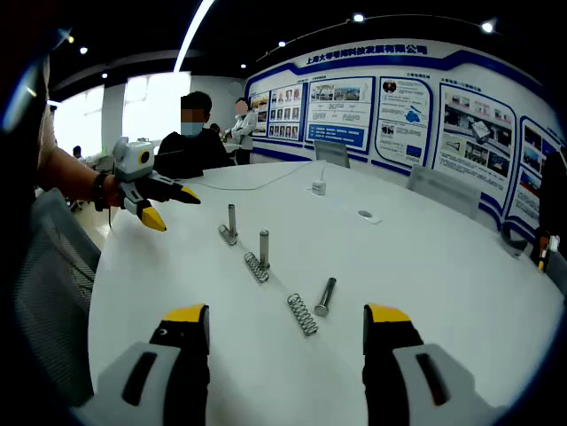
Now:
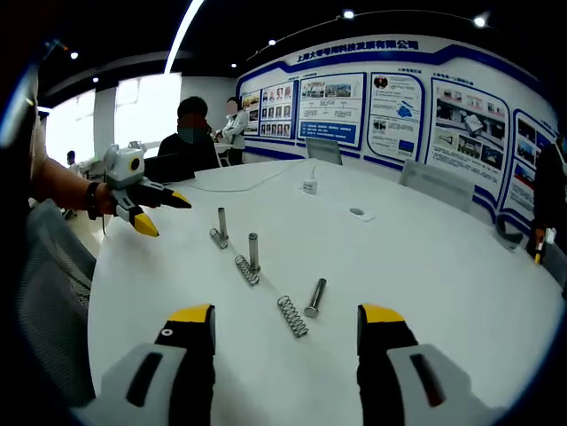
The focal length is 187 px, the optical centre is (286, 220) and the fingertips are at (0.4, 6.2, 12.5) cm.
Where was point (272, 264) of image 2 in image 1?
[281, 262]
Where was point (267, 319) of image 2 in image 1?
[276, 317]
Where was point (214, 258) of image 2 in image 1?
[223, 255]
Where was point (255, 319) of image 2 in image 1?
[264, 317]
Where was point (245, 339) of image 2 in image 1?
[253, 336]
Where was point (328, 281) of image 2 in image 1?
[337, 280]
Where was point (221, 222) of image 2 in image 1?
[230, 219]
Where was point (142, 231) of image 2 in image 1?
[149, 225]
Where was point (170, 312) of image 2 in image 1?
[168, 311]
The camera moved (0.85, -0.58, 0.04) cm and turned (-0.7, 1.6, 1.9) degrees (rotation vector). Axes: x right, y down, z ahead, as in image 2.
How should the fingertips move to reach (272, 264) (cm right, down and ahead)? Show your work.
In image 1: (281, 262)
Lens distortion: small
With the camera's turn undone = (281, 262) rotated by (0.7, -1.6, -1.9) degrees = (277, 260)
Shift in x = 277 - 272 = 5 px, too small to triangulate
Estimated depth ≈ 26.8 cm
Right of the camera ≈ -2.1 cm
Down from the camera ≈ 6.6 cm
Offset = (right, down, depth) - fingertips = (-2.1, 6.6, 26.8) - (0.4, 6.2, 12.5) = (-2.5, 0.4, 14.3) cm
Between the fingers? no
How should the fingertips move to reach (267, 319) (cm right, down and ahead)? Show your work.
In image 1: (276, 317)
Lens distortion: small
With the camera's turn undone = (276, 317) rotated by (0.7, -1.6, -1.9) degrees = (274, 315)
Shift in x = 274 - 267 = 7 px, too small to triangulate
Estimated depth ≈ 18.4 cm
Right of the camera ≈ -2.0 cm
Down from the camera ≈ 10.9 cm
Offset = (right, down, depth) - fingertips = (-2.0, 10.9, 18.4) - (0.4, 6.2, 12.5) = (-2.4, 4.7, 5.9) cm
Between the fingers? no
